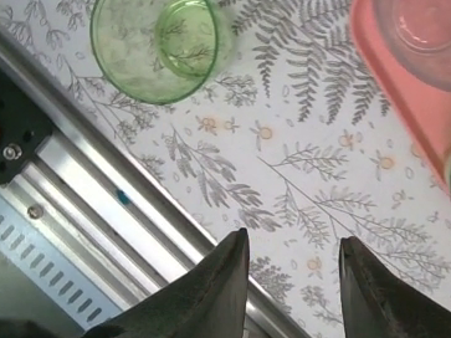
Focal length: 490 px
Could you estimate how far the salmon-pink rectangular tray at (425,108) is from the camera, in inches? 13.1
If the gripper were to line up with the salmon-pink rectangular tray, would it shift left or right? right
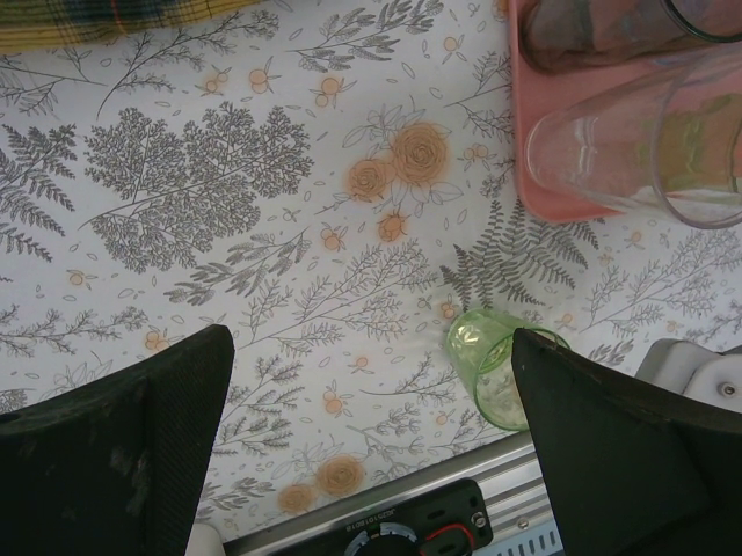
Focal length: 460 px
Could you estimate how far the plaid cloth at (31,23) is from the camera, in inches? 9.7
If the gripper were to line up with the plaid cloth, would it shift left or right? left
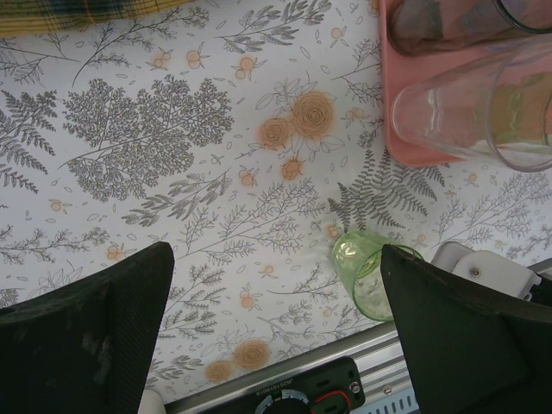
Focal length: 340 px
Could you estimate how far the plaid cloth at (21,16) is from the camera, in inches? 9.7
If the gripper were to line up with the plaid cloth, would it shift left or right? left
